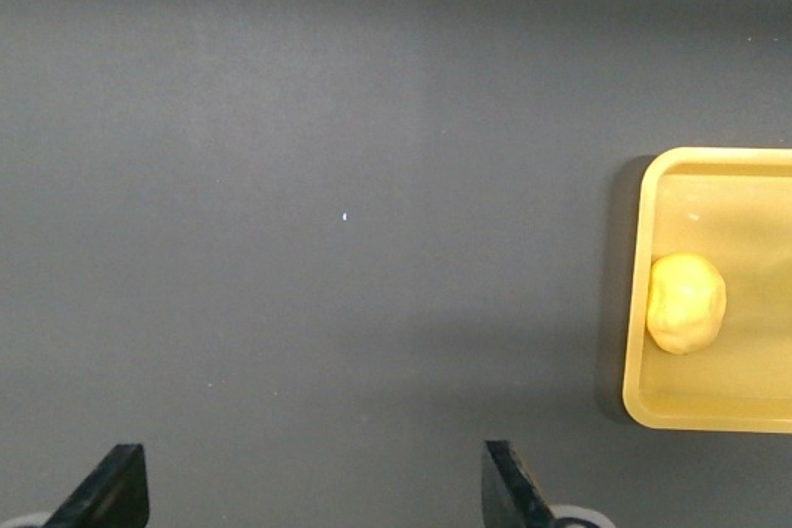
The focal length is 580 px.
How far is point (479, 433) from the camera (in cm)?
57.7
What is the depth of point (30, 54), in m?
0.55
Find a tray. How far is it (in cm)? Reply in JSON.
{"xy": [739, 207], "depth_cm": 53.8}
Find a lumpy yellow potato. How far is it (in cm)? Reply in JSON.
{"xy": [685, 284], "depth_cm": 51.4}
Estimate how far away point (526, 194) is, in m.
0.55
